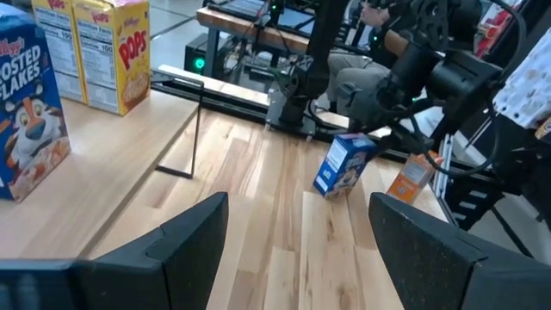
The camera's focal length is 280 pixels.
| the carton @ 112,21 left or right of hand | Left |
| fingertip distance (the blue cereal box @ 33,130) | 22.7 cm |
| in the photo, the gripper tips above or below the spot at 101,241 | Above |
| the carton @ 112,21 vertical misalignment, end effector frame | Up by 8.9 cm |
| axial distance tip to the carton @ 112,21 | 20.5 cm |
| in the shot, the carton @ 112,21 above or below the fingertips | Above |
